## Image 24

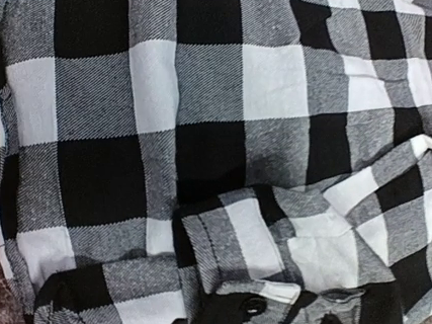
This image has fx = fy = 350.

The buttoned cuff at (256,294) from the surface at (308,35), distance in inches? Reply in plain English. The surface at (308,35) lies at a distance from the buttoned cuff at (256,294) of about 5.7 inches.
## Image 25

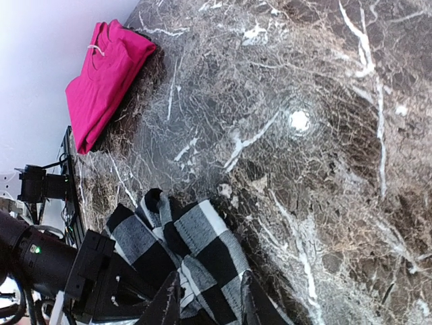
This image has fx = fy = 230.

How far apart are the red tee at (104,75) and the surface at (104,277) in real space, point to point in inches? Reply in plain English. Taking depth into account, the red tee at (104,75) and the surface at (104,277) are 12.3 inches apart.
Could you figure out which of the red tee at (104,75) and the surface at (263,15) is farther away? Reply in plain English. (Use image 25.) For the red tee at (104,75) versus the surface at (263,15), the deeper object is the red tee at (104,75).
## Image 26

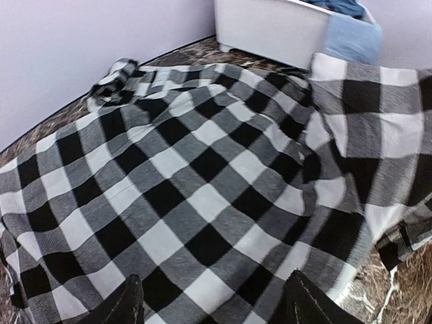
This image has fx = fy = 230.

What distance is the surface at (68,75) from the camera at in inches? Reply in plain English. Relative to the camera, the surface at (68,75) sits at a depth of 14.8 inches.
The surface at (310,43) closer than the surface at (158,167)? no
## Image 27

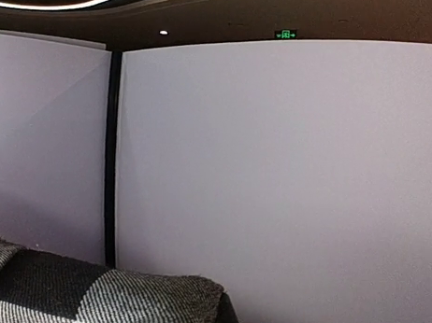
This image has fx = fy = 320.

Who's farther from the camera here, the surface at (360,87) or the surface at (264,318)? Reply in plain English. Out of the surface at (360,87) and the surface at (264,318), the one further from the camera is the surface at (264,318).
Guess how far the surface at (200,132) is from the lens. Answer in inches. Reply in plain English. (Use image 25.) Looking through the camera, the surface at (200,132) is about 9.4 inches away.
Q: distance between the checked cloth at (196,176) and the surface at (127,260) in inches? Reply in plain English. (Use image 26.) A string stretched from the checked cloth at (196,176) to the surface at (127,260) would measure 5.4 inches.
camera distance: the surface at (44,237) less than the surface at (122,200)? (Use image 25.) yes
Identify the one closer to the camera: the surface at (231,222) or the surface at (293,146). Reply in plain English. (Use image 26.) Between the surface at (231,222) and the surface at (293,146), the one closer to the camera is the surface at (231,222).
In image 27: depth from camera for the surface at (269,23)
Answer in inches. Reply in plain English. The surface at (269,23) appears at a camera distance of 97.2 inches.
